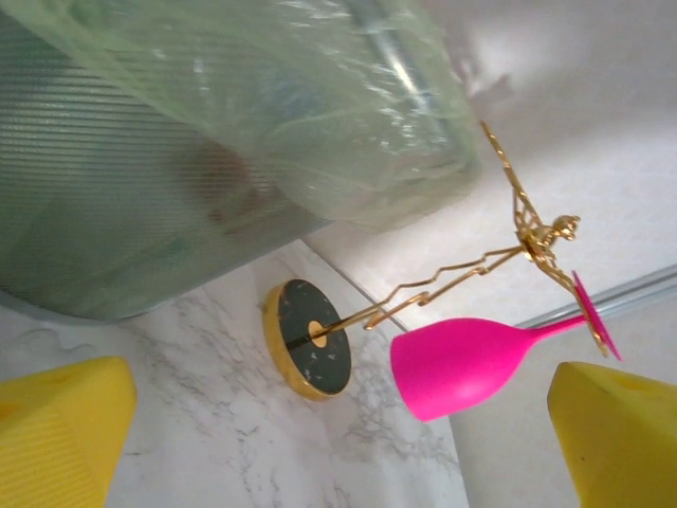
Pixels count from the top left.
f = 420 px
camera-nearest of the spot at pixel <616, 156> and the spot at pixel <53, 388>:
spot at pixel <53, 388>
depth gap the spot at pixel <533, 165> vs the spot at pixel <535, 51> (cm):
12
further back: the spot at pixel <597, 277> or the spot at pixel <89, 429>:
spot at pixel <597, 277>
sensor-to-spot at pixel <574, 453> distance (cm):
9
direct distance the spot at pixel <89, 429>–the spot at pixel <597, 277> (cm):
88
